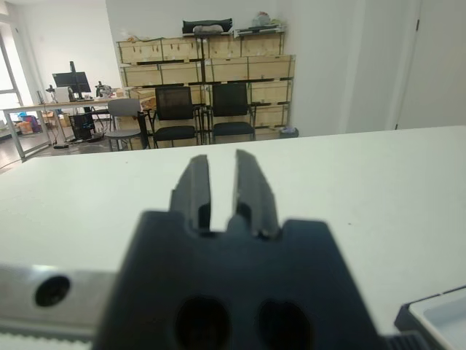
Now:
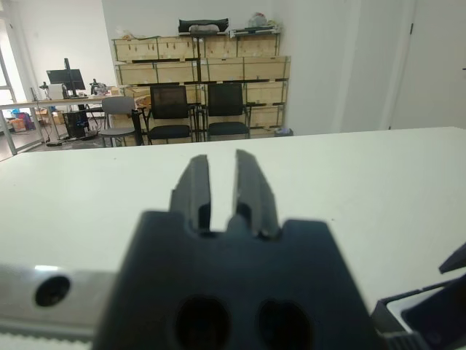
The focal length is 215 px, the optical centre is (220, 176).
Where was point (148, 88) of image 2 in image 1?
[153, 90]
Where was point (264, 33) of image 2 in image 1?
[268, 32]
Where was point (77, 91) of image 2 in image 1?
[83, 94]
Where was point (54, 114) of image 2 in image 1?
[61, 116]
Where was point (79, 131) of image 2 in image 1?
[85, 133]
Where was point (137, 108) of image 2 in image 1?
[142, 110]
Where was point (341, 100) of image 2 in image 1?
[347, 98]
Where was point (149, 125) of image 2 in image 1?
[155, 126]
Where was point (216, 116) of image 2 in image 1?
[221, 116]
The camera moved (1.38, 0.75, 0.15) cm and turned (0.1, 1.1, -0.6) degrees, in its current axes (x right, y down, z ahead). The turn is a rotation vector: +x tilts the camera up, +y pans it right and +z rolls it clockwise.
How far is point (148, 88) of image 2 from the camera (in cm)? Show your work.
In image 1: (153, 90)
Lens distortion: small
Corrected for the turn = (153, 90) rotated by (-0.1, -1.1, 0.6) degrees = (149, 89)
Disparity in x = 149 - 148 = 1 px, too small to triangulate
Estimated depth ≈ 238.9 cm
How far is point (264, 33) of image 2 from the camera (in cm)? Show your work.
In image 1: (268, 32)
Lens distortion: small
Corrected for the turn = (268, 32) rotated by (-0.1, -1.1, 0.6) degrees = (265, 34)
Disparity in x = 265 - 264 = 1 px, too small to triangulate
Estimated depth ≈ 252.5 cm
